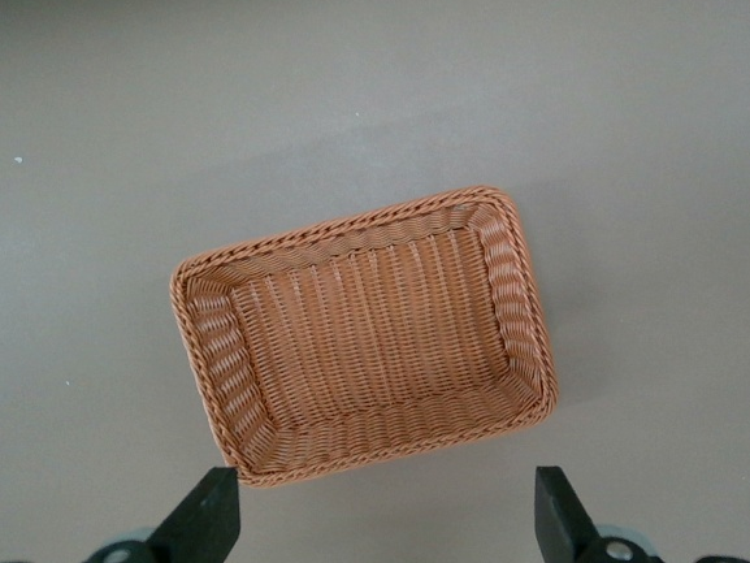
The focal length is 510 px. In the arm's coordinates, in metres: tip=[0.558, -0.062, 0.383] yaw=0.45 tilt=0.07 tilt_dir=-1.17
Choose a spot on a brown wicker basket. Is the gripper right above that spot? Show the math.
Brown wicker basket: at (519, 295)
Where the gripper would land: (411, 291)
Offset right in the picture ≈ 0.107 m
Offset up in the picture ≈ 0.001 m
Picture right, in the arm's axes = (cos(yaw), sin(yaw)) = (cos(0.45), sin(0.45)) = (0.900, 0.435)
Picture up, in the arm's axes = (-sin(yaw), cos(yaw)) = (-0.435, 0.900)
Move = offset right × picture right + offset up × picture up = 0.107 × (0.900, 0.435) + 0.001 × (-0.435, 0.900) = (0.096, 0.047) m
Goal = tip + move = (0.558, -0.062) + (0.096, 0.047) = (0.654, -0.015) m
Distance to move = √(0.096² + 0.047²) = 0.107 m
Lined up (within 0.02 m)? 0.107 ≥ 0.02, so no
